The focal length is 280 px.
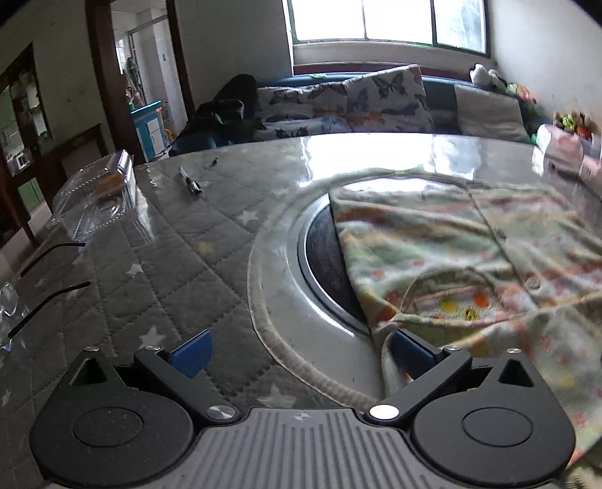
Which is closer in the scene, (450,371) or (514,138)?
(450,371)

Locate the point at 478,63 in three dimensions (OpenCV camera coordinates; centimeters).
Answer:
(175.8, -202.1, 182.6)

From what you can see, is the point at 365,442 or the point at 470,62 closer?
the point at 365,442

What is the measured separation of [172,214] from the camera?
31.5 centimetres

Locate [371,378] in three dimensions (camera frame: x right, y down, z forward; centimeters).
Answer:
(3.9, 6.5, 14.7)

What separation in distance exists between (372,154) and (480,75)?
2087 millimetres

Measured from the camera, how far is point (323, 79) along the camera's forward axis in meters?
1.562

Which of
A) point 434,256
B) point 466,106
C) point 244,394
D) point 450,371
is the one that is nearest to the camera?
point 450,371

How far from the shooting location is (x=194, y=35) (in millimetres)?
1387

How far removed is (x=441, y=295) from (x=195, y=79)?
2.190 m

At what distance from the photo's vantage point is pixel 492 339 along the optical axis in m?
0.134

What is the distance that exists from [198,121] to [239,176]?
112.7 cm

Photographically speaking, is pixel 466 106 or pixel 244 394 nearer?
pixel 244 394

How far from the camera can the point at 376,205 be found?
0.886ft

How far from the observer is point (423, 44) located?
187.7 cm

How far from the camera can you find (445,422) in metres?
0.052

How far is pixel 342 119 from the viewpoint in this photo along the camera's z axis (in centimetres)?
156.0

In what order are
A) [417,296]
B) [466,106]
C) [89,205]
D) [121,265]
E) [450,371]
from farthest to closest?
[466,106] > [89,205] > [121,265] > [417,296] > [450,371]

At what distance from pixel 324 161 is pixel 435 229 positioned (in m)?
0.210

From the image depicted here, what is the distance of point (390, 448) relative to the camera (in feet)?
0.155

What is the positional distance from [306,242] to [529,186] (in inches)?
13.21

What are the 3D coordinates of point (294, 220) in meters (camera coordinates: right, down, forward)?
(-0.009, -0.043, 0.277)

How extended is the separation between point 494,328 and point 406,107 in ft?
6.021
